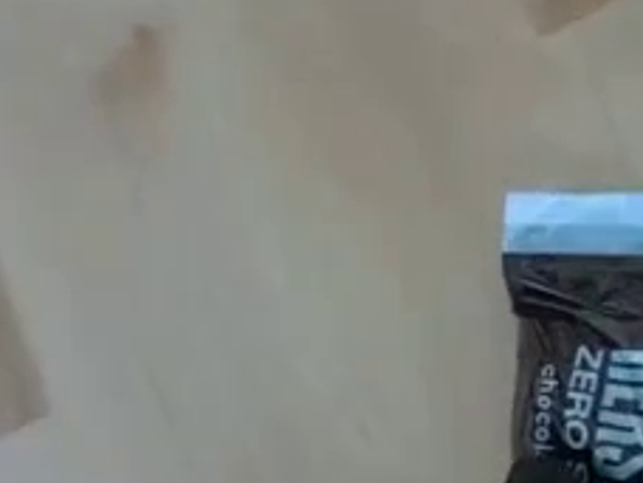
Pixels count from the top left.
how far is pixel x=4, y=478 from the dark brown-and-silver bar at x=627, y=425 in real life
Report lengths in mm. 90 millimeters.
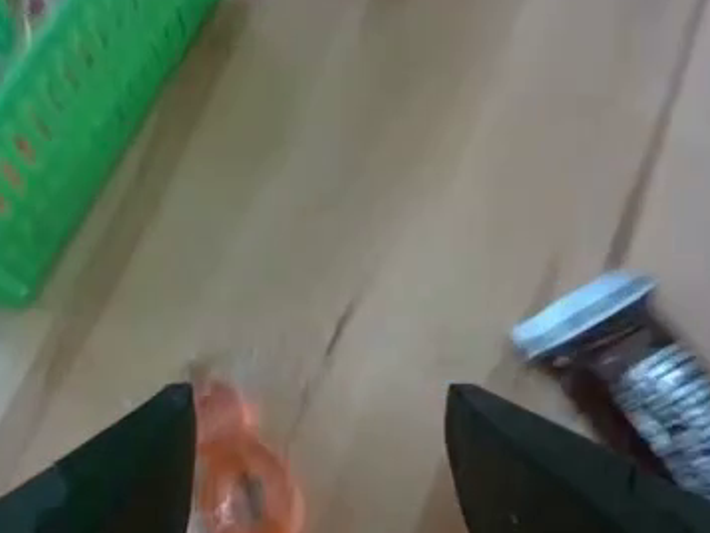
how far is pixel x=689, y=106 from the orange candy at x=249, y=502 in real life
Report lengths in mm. 144 millimeters.
